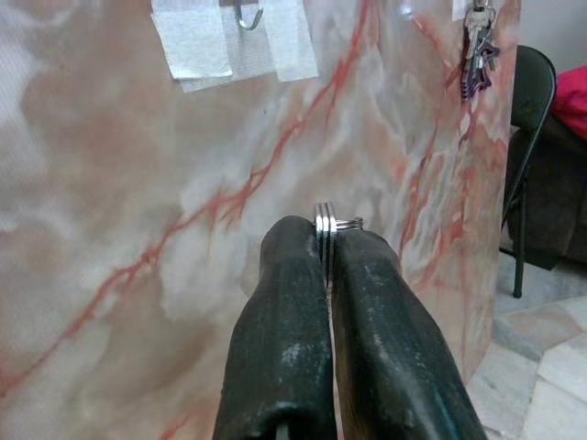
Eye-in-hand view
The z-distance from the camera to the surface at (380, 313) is 0.060 meters.
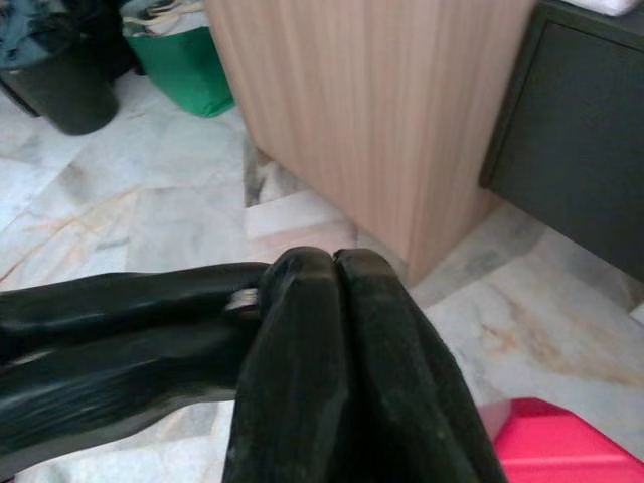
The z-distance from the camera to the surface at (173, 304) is 0.085 meters.
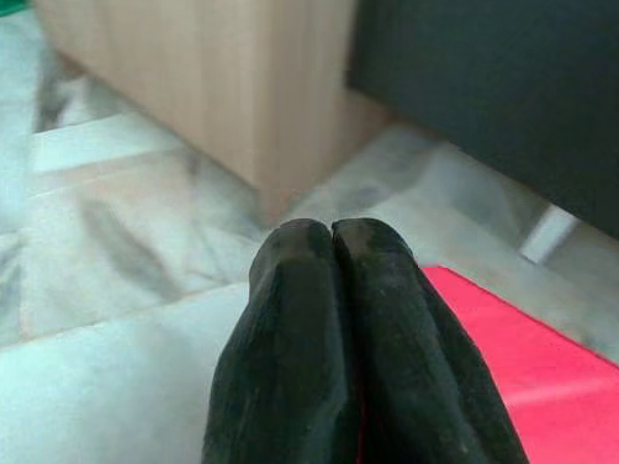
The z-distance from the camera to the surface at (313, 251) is 0.074 meters.
